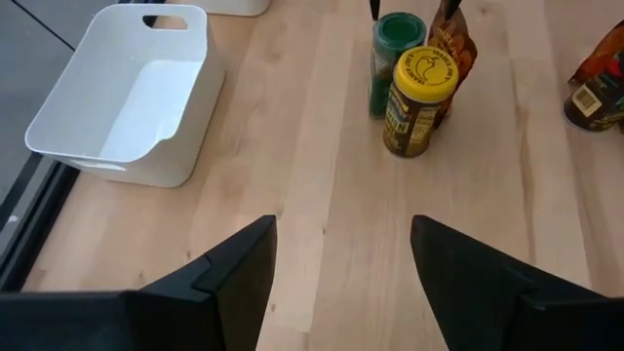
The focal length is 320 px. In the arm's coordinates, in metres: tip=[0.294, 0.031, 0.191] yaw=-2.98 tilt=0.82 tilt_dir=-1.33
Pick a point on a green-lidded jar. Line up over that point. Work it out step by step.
Green-lidded jar: at (400, 29)
Going straight down, the gripper lands at: (345, 298)
Gap right in the image ≈ 0.056 m
Gap up in the image ≈ 0.205 m
Image right, in the arm's axes = (cos(yaw), sin(yaw)) = (cos(-2.98), sin(-2.98)) = (-0.987, -0.161)
Image up, in the arm's axes = (-sin(yaw), cos(yaw)) = (0.161, -0.987)
Move = gap right · image right + gap up · image up = 0.056 · (-0.987, -0.161) + 0.205 · (0.161, -0.987) = (-0.022, -0.211) m
New position = tip + move = (0.294, 0.031) + (-0.022, -0.211) = (0.272, -0.180) m
Distance to move = √((-0.022)² + (-0.211)²) = 0.212 m
Lined up before the move (within 0.02 m)? 0.212 ≥ 0.02, so no
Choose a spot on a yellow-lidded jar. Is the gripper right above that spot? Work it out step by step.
Yellow-lidded jar: at (425, 79)
Going straight down, the gripper lands at: (345, 298)
Gap right in the image ≈ 0.068 m
Gap up in the image ≈ 0.146 m
Image right, in the arm's axes = (cos(yaw), sin(yaw)) = (cos(-2.98), sin(-2.98)) = (-0.987, -0.161)
Image up, in the arm's axes = (-sin(yaw), cos(yaw)) = (0.161, -0.987)
Move = gap right · image right + gap up · image up = 0.068 · (-0.987, -0.161) + 0.146 · (0.161, -0.987) = (-0.044, -0.155) m
New position = tip + move = (0.294, 0.031) + (-0.044, -0.155) = (0.250, -0.124) m
Distance to move = √((-0.044)² + (-0.155)²) = 0.161 m
Lined up (within 0.02 m)? 0.161 ≥ 0.02, so no
